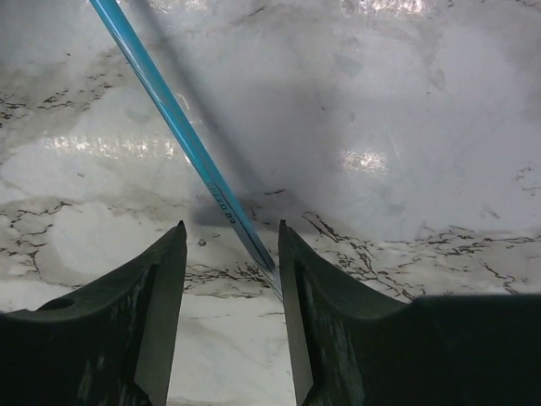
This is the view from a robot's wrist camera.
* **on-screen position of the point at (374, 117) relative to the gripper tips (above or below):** Above.
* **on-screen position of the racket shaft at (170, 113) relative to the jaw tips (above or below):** Above.
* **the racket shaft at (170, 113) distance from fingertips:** 54 millimeters.
